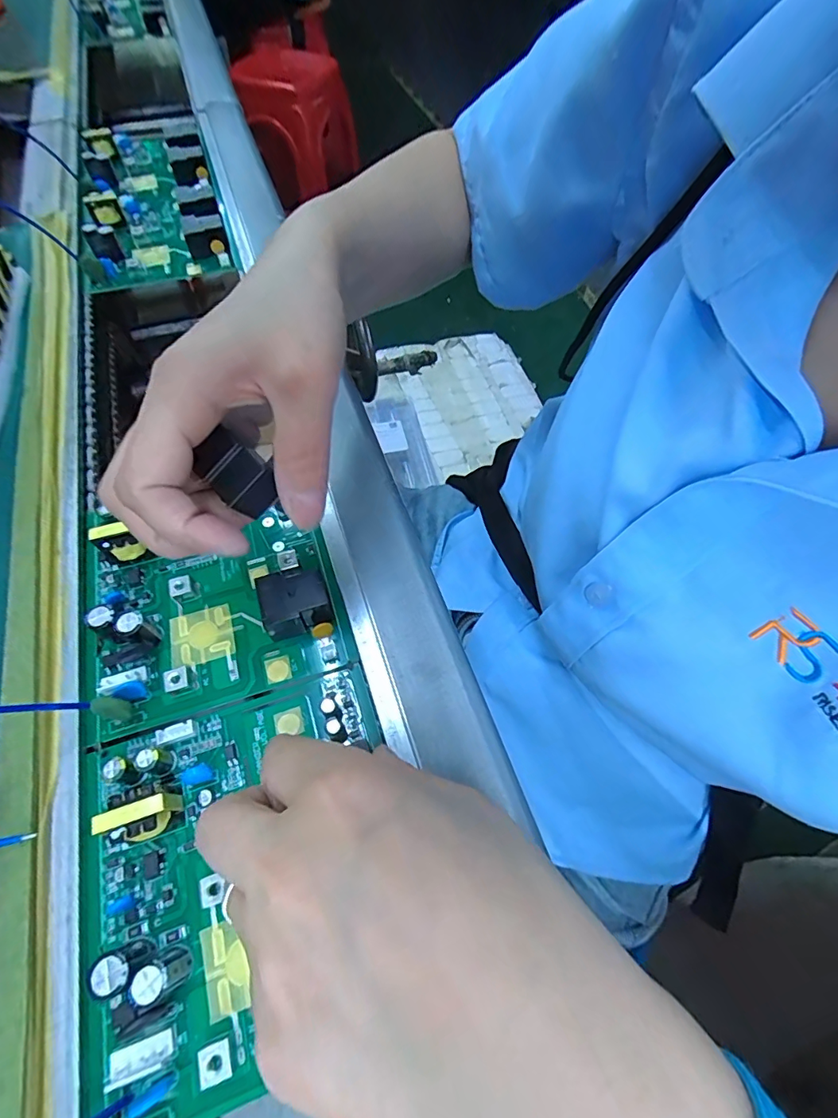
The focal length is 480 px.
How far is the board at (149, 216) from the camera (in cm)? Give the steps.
Edge pixels: (164, 119), (163, 282)
Real size ≈ 14.7 cm
Size in pixels = √((164 - 163)² + (282 - 119)²) = 163 px
Distance from the camera = focal length · real size / size in pixels = 480 · 14.7 / 163 = 43.3 cm
